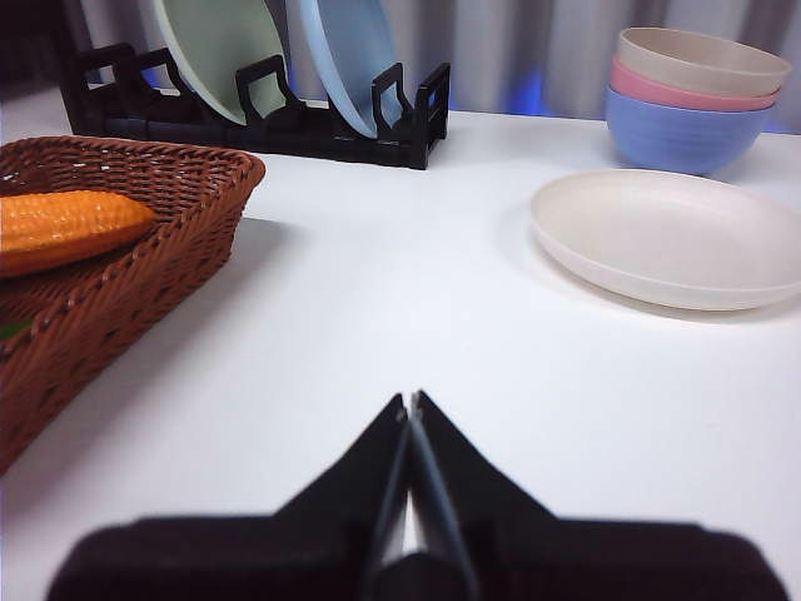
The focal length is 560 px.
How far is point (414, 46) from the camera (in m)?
0.76
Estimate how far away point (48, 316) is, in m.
0.23
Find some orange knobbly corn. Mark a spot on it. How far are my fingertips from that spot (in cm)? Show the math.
Where the fingertips would meet: at (409, 407), depth ≈ 13.4 cm
Orange knobbly corn: at (69, 228), depth ≈ 34.0 cm
Ahead = object depth - fingertip depth = 34.0 - 13.4 = 20.6 cm
Right of the fingertips ≈ -20.4 cm
Down from the fingertips ≈ -6.8 cm
Total distance = √(ahead² + right² + down²) = √(20.6² + (-20.4)² + (-6.8)²) = 29.8 cm
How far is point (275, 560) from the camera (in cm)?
5.3
